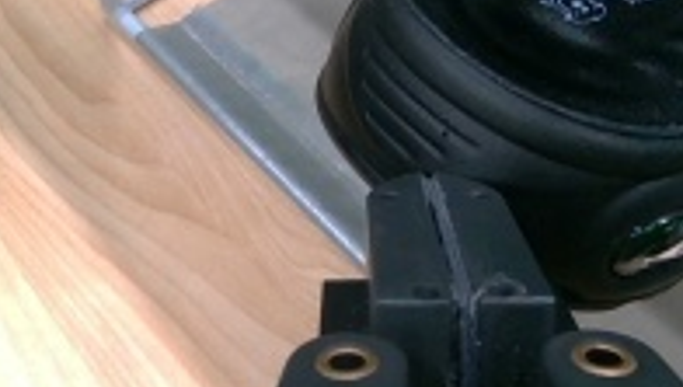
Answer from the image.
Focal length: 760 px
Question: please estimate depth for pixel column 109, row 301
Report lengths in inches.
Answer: 13.7 in

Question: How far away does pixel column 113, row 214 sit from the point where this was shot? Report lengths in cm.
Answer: 37.3 cm

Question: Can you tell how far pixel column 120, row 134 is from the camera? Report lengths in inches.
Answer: 15.6 in

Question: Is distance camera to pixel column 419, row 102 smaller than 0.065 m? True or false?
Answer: False

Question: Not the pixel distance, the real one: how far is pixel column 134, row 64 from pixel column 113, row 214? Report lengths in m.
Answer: 0.095 m

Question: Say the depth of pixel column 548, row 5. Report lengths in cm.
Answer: 13.2 cm

